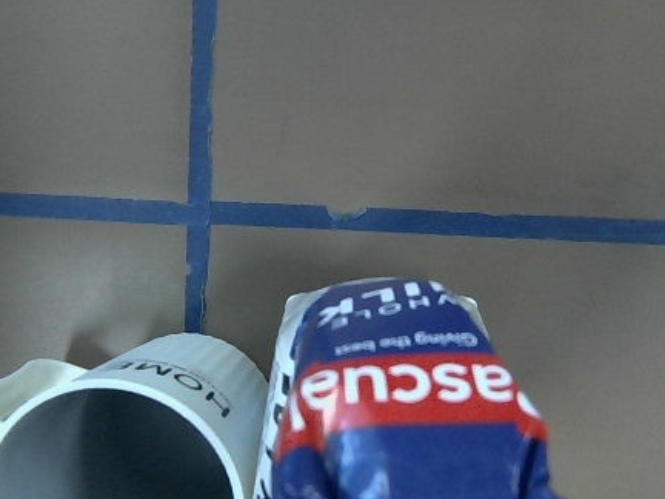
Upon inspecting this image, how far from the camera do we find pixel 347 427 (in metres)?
0.126

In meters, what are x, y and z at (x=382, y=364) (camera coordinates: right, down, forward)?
(0.010, 0.022, 0.137)

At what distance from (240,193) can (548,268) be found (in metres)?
0.132

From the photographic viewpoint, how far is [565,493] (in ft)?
0.989

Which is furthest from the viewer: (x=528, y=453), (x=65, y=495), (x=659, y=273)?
(x=659, y=273)

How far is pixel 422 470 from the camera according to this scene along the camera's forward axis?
4.70 inches

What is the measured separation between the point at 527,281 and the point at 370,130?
3.54 inches

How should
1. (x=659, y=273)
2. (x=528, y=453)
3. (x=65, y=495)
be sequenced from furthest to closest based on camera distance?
(x=659, y=273), (x=65, y=495), (x=528, y=453)

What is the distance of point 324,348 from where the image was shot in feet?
0.478

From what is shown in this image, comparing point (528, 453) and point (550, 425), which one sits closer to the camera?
point (528, 453)

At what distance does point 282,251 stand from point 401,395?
178 mm

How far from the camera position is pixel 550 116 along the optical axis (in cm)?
29.2

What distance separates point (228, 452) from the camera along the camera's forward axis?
0.213m

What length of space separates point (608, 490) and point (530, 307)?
0.086 metres

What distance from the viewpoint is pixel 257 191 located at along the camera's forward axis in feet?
0.989

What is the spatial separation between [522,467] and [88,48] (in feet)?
0.837

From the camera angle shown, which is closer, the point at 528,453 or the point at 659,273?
the point at 528,453

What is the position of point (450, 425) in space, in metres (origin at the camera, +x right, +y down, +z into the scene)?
(0.021, 0.031, 0.124)

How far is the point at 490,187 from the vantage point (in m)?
0.295

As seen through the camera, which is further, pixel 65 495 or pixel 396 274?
pixel 396 274

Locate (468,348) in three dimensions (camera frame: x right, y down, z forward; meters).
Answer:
(0.027, 0.020, 0.141)

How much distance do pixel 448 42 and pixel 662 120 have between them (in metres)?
0.091

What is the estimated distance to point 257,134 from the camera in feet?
0.984
